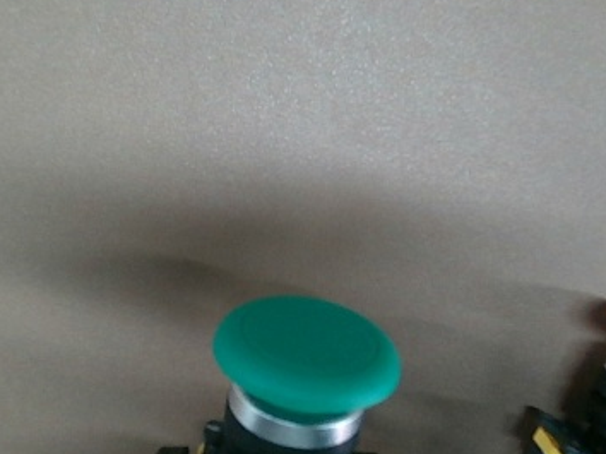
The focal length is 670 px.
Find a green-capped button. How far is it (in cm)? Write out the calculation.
Location: (305, 355)
Edges: (214, 357), (398, 357)
Apparent size = 398 - 214 = 184 px
Physical size ~ 3.9 cm
Depth = focal length * physical size / apparent size = 670 * 3.9 / 184 = 14.2 cm
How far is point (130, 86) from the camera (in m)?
0.170
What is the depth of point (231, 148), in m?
0.173
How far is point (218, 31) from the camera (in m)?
0.169
